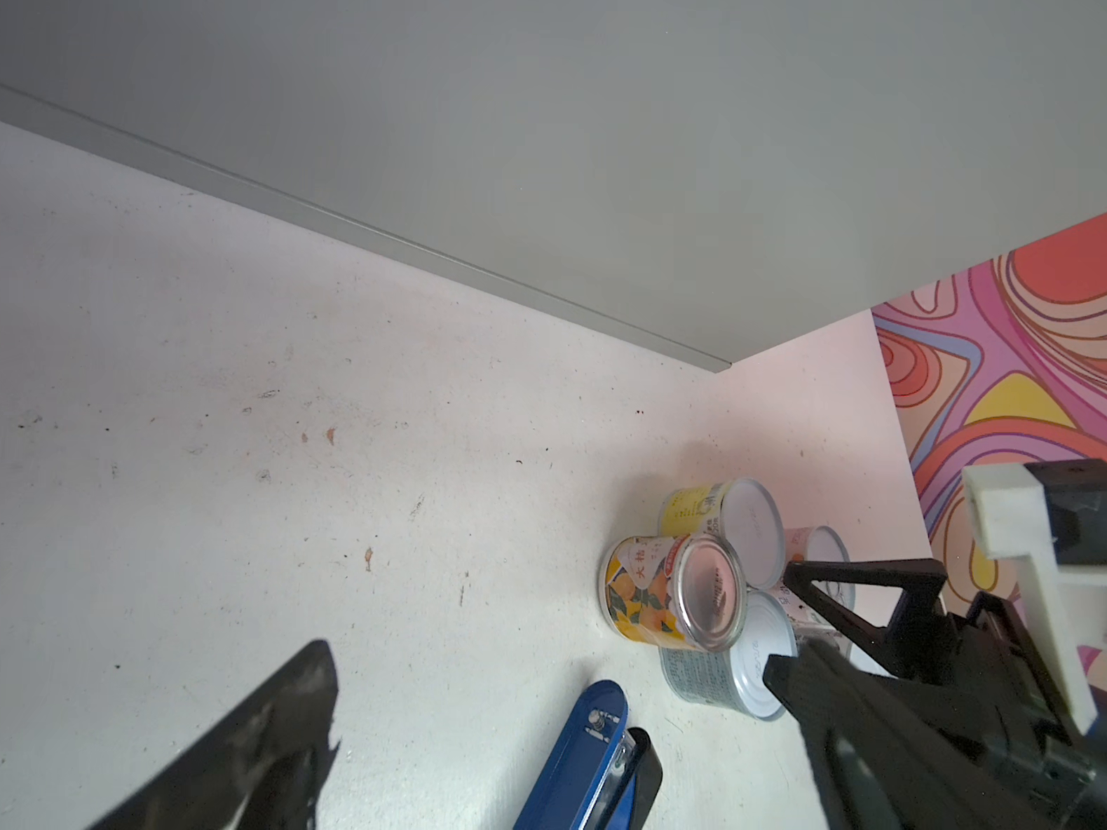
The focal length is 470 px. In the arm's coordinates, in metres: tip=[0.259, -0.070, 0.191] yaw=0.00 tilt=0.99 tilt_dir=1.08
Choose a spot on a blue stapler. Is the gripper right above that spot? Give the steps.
Blue stapler: at (596, 787)
Where the gripper would land: (344, 627)
Offset right in the picture ≈ 0.128 m
Offset up in the picture ≈ -0.077 m
Picture right, in the arm's axes = (cos(yaw), sin(yaw)) = (cos(0.00), sin(0.00)) = (1.000, 0.000)
Picture up, in the arm's axes = (-sin(yaw), cos(yaw)) = (0.000, 1.000)
Move = offset right × picture right + offset up × picture up = 0.128 × (1.000, 0.000) + (-0.077) × (0.000, 1.000) = (0.128, -0.077) m
Target = tip + move = (0.259, -0.070) + (0.128, -0.077) = (0.387, -0.147) m
Length of the move = √(0.128² + (-0.077)²) = 0.149 m
Lined up (within 0.02 m)? 0.149 ≥ 0.02, so no
